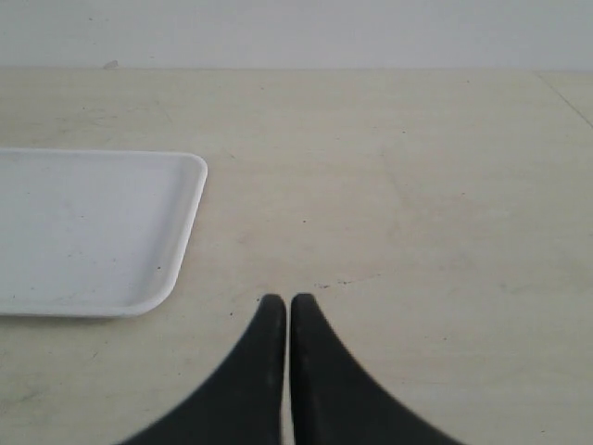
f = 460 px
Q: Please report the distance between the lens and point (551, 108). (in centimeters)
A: 54.5 centimeters
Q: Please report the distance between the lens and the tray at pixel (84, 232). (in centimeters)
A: 37.4 centimeters
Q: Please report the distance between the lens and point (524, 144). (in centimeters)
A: 48.2 centimeters
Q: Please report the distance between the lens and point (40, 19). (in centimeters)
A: 58.9 centimeters
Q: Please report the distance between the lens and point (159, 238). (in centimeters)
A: 36.9 centimeters
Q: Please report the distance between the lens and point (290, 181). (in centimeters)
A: 43.2 centimeters
